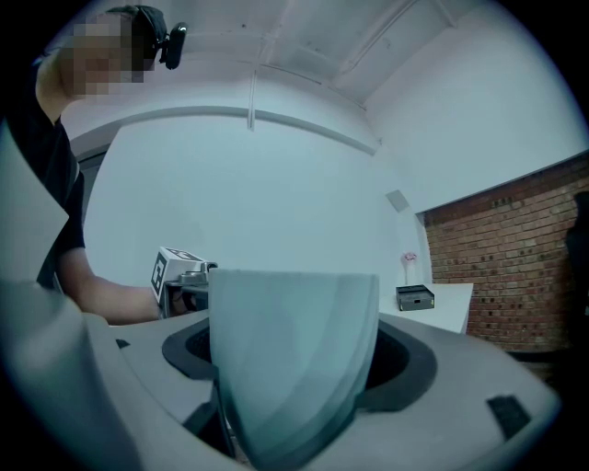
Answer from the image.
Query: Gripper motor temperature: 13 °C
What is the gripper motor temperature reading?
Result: 13 °C
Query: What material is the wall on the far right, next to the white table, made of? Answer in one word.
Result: Brick
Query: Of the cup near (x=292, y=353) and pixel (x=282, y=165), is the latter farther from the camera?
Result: yes
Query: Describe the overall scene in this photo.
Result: A fisheye view shows a pale cup close to the camera, held between the parts of a gripper, in a room with plain light walls and a section of brick wall on the right. A person in a dark top, with something strapped to their head and their face pixelated, stands on the left with an arm reaching forward. A light-coloured table or counter with a dark box on it is in the background.
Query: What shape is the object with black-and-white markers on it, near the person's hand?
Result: Like a cube
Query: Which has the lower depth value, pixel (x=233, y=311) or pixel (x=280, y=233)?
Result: pixel (x=233, y=311)
